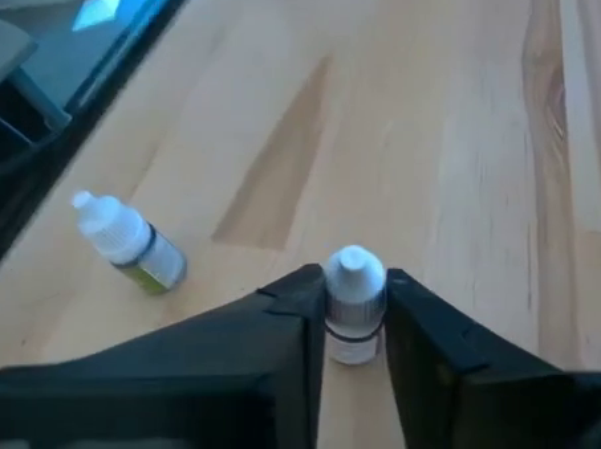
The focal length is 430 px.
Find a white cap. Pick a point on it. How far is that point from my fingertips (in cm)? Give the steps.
Where the fingertips would meet: pixel (357, 284), depth ≈ 10.9 cm
White cap: pixel (114, 225), depth ≈ 13.3 cm
Ahead = object depth - fingertip depth = 13.3 - 10.9 = 2.4 cm
Right of the fingertips ≈ -7.3 cm
Down from the fingertips ≈ -1.4 cm
Straight-line distance = sqrt(ahead^2 + right^2 + down^2) = sqrt(2.4^2 + (-7.3)^2 + (-1.4)^2) = 7.8 cm
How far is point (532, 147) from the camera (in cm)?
15.3
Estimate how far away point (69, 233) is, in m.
0.189
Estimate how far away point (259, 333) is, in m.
0.069
